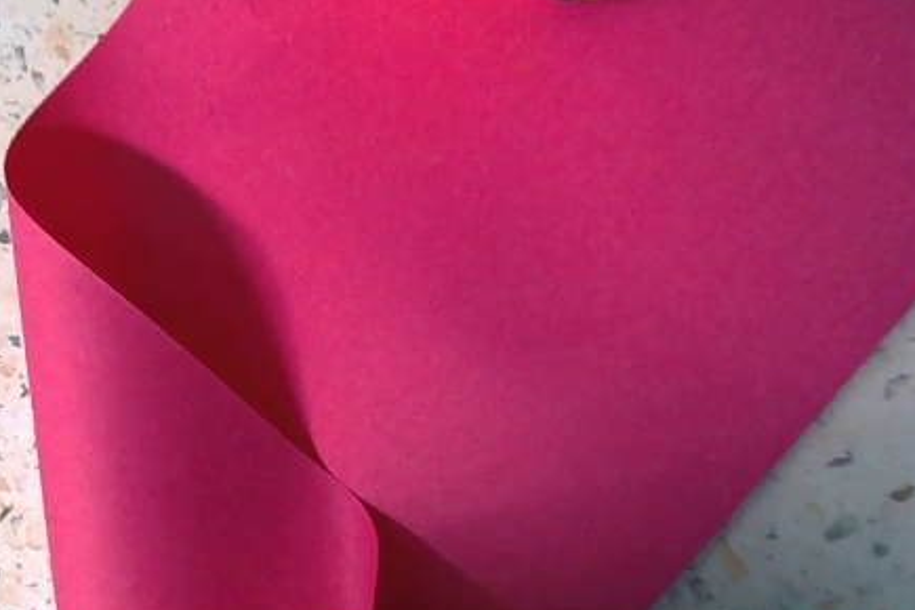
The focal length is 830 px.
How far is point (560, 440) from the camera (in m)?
0.093
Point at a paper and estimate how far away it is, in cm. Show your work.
Location: (442, 282)
Edges: (24, 303), (909, 303)
Apparent span = 909 - 24 = 885 px
Real span ~ 10.5 cm
Distance = focal length * real span / apparent span = 830 * 10.5 / 885 = 9.8 cm
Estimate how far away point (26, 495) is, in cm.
11.4
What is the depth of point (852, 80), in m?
0.084
